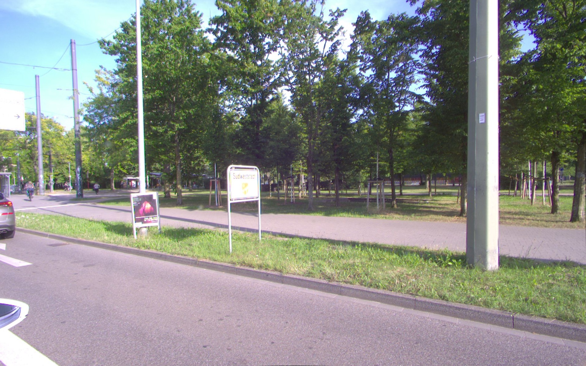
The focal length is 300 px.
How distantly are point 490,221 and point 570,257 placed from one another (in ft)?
6.33

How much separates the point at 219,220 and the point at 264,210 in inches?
124

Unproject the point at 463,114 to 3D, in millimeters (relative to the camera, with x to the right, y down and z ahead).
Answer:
(5661, -2370, 9964)

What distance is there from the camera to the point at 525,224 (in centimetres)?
839

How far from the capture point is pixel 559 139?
9.76 metres

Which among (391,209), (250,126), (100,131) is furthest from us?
(100,131)

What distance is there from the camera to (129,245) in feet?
24.2

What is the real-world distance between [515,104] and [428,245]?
4.93 m

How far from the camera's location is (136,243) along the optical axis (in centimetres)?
750

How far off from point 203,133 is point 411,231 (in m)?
14.5

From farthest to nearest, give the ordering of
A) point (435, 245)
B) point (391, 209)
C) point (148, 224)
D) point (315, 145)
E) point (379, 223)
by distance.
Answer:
1. point (391, 209)
2. point (315, 145)
3. point (379, 223)
4. point (148, 224)
5. point (435, 245)

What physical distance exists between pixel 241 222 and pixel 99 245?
4063 mm

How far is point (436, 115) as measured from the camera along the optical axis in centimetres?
941

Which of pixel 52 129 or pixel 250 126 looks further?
pixel 52 129

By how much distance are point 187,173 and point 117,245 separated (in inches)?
471

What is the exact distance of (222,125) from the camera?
16.2 m

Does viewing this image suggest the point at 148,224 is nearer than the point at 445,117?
Yes

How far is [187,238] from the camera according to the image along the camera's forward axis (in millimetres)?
7575

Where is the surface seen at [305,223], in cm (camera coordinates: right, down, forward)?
(37, 105, 940)

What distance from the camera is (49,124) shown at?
41747 mm

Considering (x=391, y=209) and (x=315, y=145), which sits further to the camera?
(x=391, y=209)

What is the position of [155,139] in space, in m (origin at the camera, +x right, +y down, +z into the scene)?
(-7.88, -2.69, 17.14)

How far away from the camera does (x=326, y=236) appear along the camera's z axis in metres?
7.52
